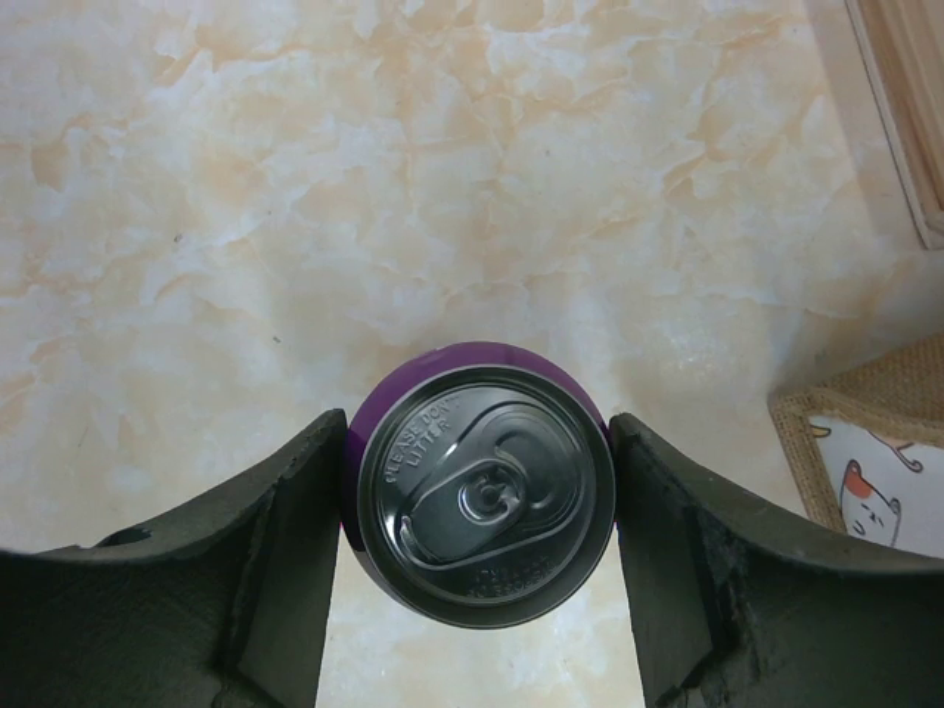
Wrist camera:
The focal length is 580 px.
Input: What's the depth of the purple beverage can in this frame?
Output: About 119 millimetres.
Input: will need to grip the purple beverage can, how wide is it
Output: About 58 millimetres.
